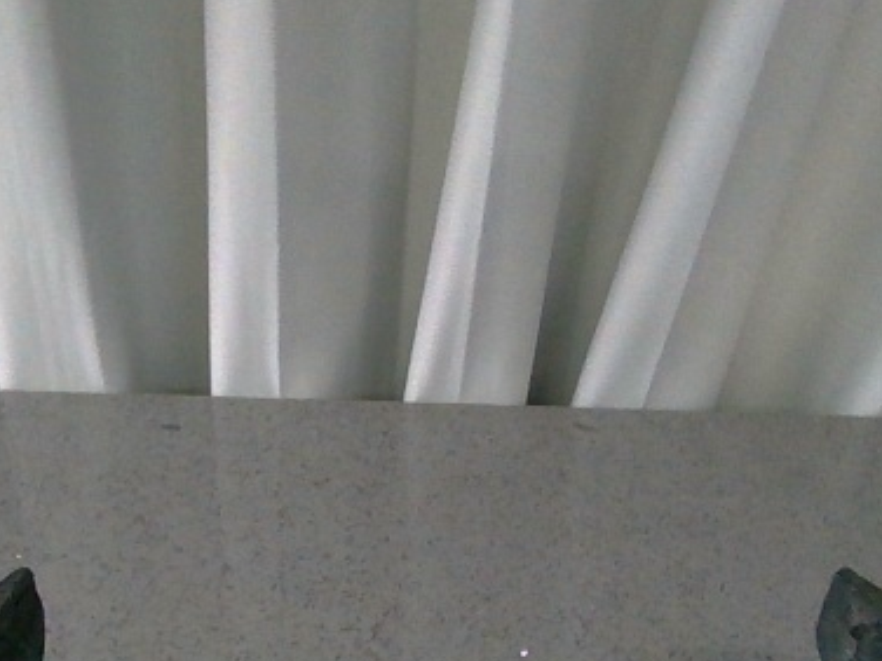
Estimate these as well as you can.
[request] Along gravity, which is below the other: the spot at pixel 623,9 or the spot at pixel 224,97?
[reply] The spot at pixel 224,97.
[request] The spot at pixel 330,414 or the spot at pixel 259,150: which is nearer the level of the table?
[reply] The spot at pixel 330,414.
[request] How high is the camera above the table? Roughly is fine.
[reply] Around 0.35 m.
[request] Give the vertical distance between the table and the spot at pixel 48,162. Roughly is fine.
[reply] Around 0.17 m.
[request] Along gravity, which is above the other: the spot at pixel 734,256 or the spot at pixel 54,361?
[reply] The spot at pixel 734,256.
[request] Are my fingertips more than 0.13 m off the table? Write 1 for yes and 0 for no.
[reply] 1.
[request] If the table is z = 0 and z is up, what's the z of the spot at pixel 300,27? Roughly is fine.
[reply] Around 0.25 m.
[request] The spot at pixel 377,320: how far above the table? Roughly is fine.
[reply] Around 0.05 m.
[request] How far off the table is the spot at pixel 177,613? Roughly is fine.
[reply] Around 0.00 m.
